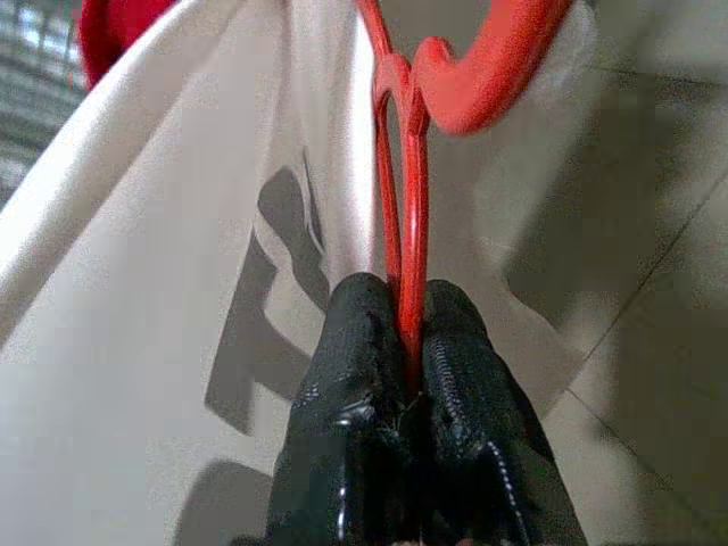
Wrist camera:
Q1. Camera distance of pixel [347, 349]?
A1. The depth is 6.5cm.

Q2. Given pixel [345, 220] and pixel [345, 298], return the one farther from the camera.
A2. Pixel [345, 220] is further away.

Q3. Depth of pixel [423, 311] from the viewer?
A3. About 7.5cm from the camera.

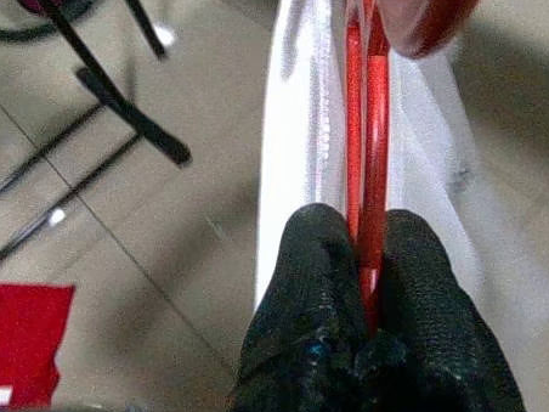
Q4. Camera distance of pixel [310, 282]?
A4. The depth is 6.6cm.

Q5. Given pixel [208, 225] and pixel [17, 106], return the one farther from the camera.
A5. Pixel [17, 106] is further away.

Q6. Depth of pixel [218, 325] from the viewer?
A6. About 81.7cm from the camera.

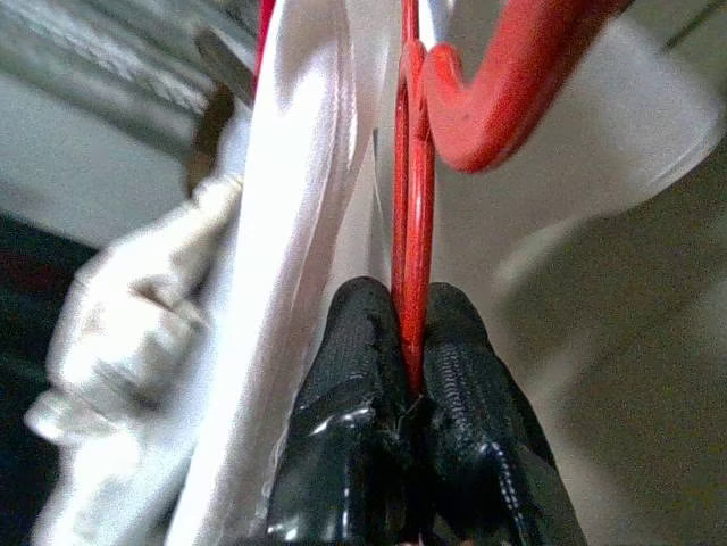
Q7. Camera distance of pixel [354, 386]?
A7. The depth is 5.8cm.

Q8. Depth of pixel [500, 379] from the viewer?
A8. About 6.2cm from the camera.

